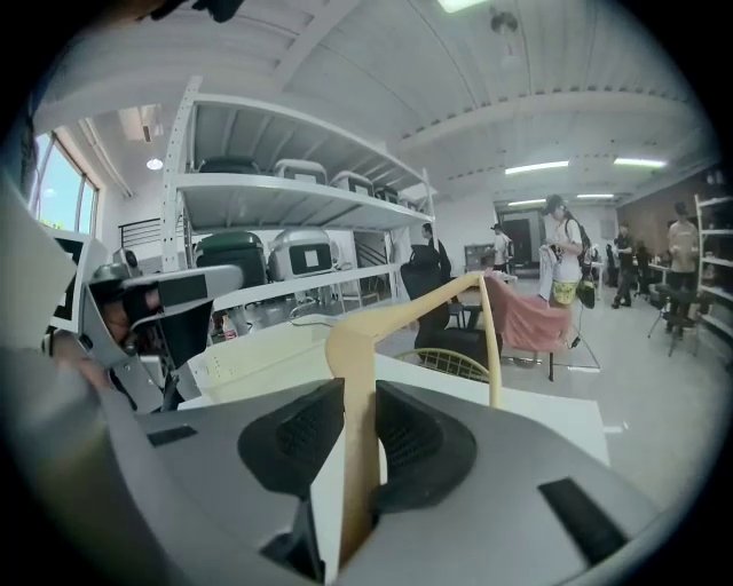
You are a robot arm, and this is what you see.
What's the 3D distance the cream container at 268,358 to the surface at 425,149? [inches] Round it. Roughly 135 inches.
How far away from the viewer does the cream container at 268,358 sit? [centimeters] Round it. Roughly 47 centimeters.
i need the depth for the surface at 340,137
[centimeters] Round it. Close to 81 centimeters.
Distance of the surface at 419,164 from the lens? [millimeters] About 2734 millimeters from the camera.
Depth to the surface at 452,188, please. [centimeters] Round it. Depth: 377 centimeters.
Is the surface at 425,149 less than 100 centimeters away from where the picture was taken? no
